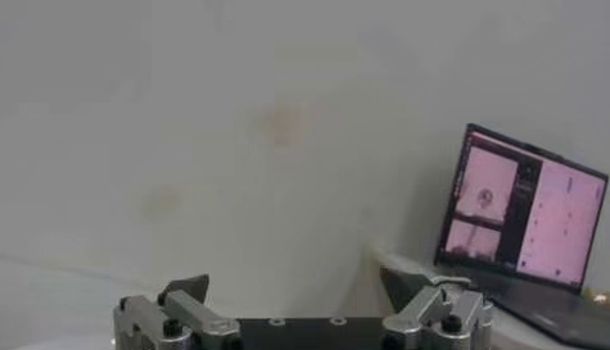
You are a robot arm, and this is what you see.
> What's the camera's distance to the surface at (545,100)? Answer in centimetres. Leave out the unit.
86.0
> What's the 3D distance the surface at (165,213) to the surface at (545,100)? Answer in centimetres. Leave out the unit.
75.1
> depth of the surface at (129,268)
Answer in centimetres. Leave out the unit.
68.2
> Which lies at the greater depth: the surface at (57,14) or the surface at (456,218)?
surface at (456,218)
